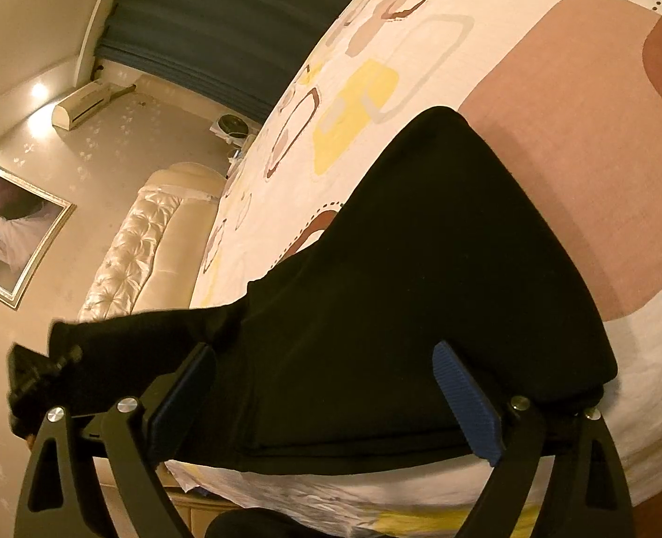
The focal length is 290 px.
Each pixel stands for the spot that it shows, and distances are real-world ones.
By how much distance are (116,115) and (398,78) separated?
3.19 meters

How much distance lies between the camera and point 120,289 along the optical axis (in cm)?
115.3

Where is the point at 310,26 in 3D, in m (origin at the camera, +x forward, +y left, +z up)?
(2.030, 0.179, 2.320)

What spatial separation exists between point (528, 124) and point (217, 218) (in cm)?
156.3

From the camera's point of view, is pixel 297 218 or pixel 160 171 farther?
pixel 160 171

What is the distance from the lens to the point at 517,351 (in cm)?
8.6

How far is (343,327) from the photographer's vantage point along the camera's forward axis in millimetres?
169

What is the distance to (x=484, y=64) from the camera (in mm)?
153

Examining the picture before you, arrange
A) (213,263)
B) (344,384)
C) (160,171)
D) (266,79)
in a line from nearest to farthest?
(344,384), (213,263), (160,171), (266,79)

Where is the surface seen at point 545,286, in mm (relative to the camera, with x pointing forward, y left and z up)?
(84, -79, -7)

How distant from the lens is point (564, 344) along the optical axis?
73mm

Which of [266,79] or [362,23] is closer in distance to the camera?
[362,23]

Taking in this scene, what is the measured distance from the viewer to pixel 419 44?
0.25 metres

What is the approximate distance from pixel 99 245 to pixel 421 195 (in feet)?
6.49

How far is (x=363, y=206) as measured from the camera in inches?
6.66

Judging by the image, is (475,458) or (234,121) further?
(234,121)

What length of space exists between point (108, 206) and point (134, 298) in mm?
966

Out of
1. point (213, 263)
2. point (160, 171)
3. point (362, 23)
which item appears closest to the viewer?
point (362, 23)

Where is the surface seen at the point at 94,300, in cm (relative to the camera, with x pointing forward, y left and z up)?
(106.6, 116.9, -16.2)

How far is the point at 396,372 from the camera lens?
0.13 metres

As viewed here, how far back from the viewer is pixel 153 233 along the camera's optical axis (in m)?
1.42

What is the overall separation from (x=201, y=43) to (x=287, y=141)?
2.69m

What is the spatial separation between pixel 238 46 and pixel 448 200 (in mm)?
3123
